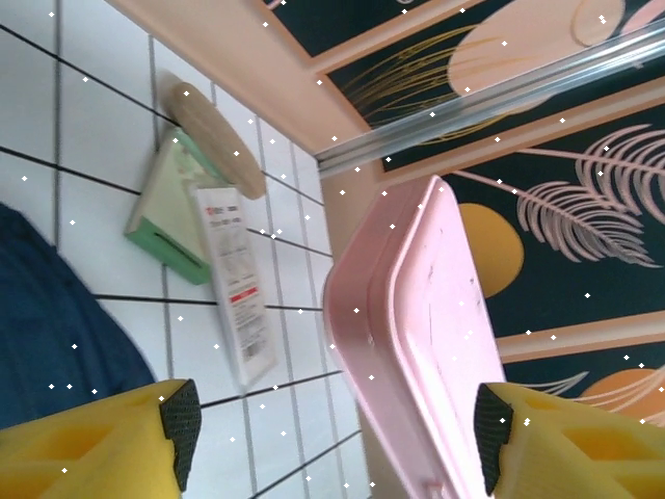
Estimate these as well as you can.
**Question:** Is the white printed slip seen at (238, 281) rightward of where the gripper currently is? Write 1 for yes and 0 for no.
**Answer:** 0

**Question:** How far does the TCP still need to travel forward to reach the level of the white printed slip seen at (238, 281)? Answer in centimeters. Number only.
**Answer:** 32.6

